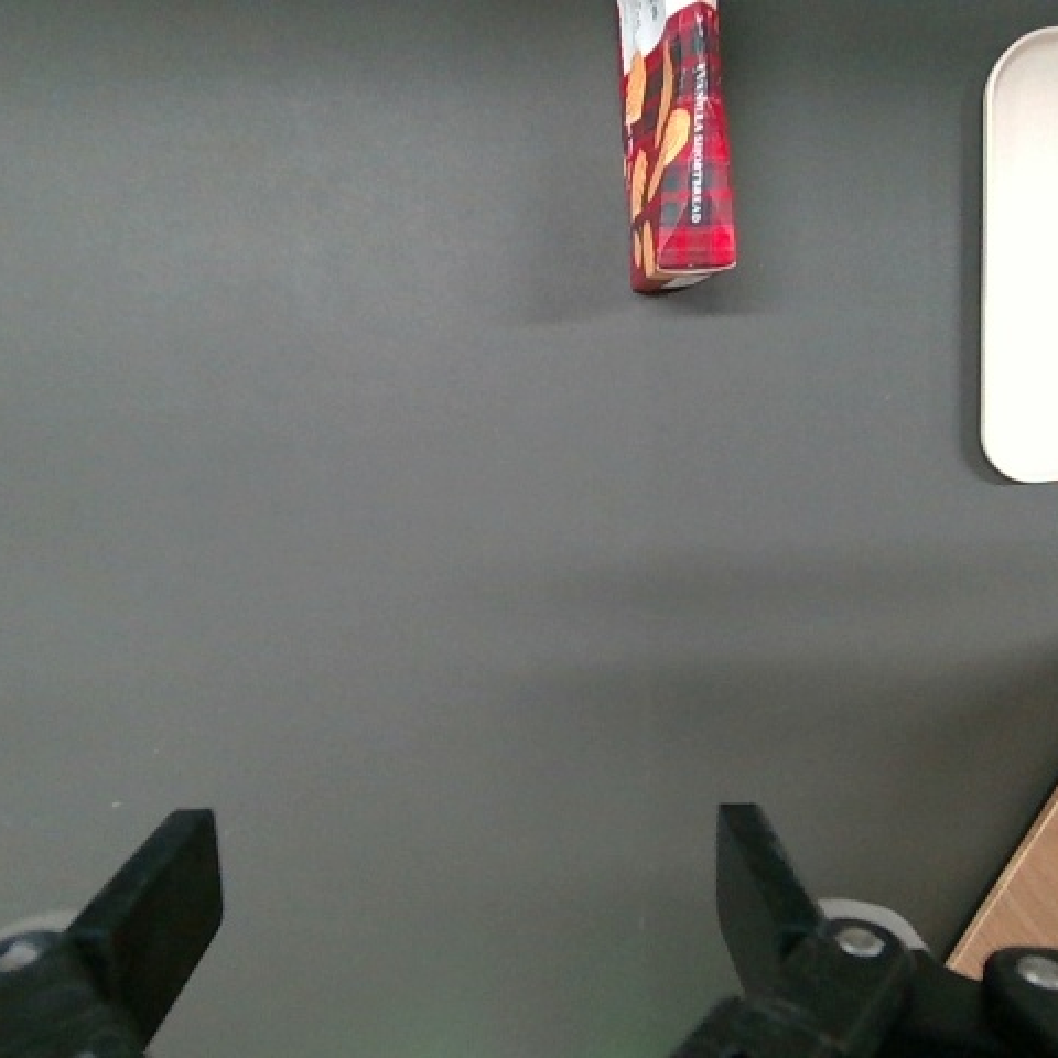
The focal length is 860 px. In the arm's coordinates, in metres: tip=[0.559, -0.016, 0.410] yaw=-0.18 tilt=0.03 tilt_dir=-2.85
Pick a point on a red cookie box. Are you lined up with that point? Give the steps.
Red cookie box: pixel (677, 144)
Going straight down, the gripper lands at: (516, 511)
Error right in the image ≈ 0.083 m
Error up in the image ≈ 0.198 m
Image right, in the arm's axes = (cos(yaw), sin(yaw)) = (cos(-0.18), sin(-0.18)) = (0.984, -0.179)
Image up, in the arm's axes = (-sin(yaw), cos(yaw)) = (0.179, 0.984)
Move = error right × image right + error up × image up = 0.083 × (0.984, -0.179) + 0.198 × (0.179, 0.984) = (0.117, 0.180) m
Goal = tip + move = (0.559, -0.016) + (0.117, 0.180) = (0.676, 0.164) m
Length of the move = √(0.117² + 0.180²) = 0.215 m
Lined up (within 0.02 m)? 0.215 ≥ 0.02, so no
